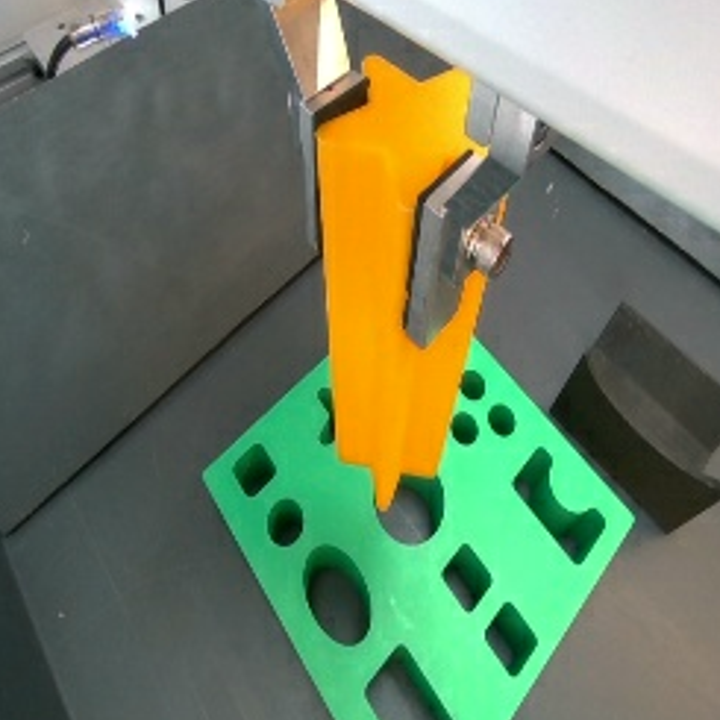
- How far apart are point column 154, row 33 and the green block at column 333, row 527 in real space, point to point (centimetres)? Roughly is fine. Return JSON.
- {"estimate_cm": 33}
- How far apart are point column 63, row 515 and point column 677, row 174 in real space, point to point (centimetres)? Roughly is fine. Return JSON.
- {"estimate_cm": 44}
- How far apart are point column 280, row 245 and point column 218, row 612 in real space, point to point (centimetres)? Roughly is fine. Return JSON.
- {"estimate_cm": 26}
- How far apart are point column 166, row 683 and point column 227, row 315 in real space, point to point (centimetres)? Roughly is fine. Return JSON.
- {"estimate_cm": 24}
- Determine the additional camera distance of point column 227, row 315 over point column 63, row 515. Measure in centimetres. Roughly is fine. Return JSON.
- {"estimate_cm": 7}
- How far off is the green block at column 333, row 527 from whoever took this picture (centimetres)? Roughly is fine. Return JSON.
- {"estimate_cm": 33}
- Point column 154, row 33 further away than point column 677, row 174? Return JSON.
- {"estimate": true}
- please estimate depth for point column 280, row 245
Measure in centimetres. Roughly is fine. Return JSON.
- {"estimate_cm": 47}
